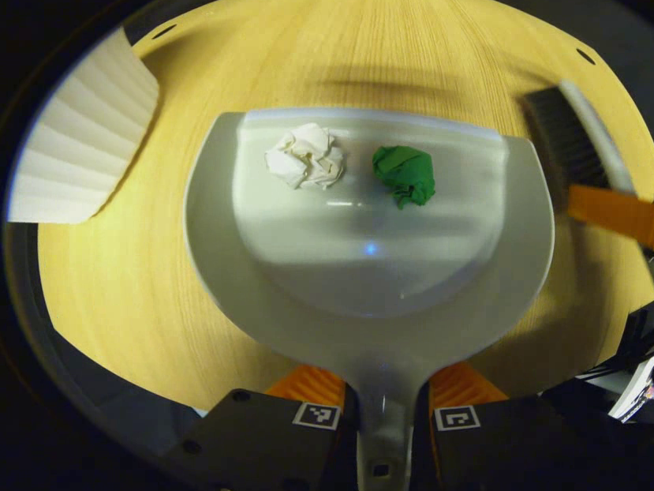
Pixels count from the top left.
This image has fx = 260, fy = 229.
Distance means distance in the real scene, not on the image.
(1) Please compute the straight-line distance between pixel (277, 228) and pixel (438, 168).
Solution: 4.3 inches
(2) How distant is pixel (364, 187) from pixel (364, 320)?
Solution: 3.5 inches
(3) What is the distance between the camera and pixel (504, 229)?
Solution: 5.2 inches
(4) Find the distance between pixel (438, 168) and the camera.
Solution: 5.5 inches
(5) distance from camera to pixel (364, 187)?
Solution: 5.7 inches
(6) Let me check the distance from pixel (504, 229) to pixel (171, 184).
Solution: 9.7 inches
